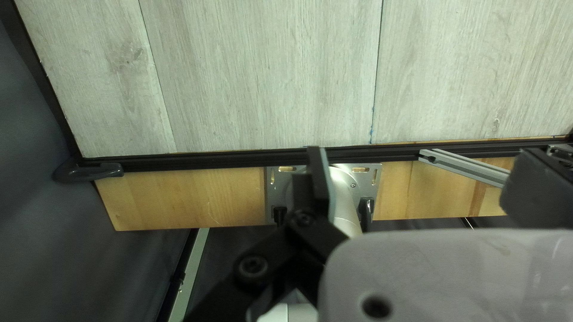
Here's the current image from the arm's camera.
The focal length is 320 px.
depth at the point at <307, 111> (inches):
18.8
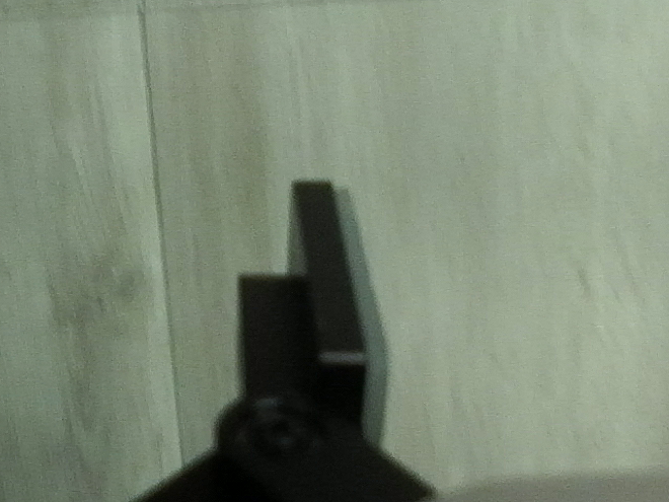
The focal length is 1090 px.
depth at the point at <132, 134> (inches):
20.0
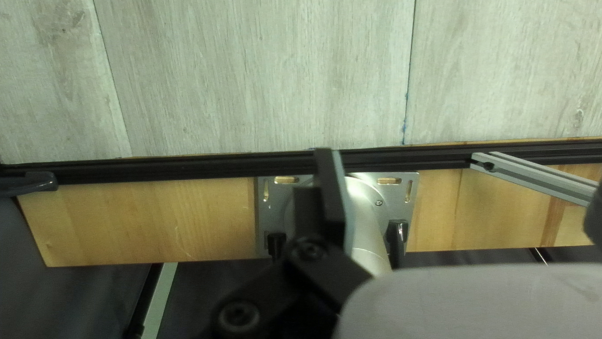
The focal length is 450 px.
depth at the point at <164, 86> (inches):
18.4
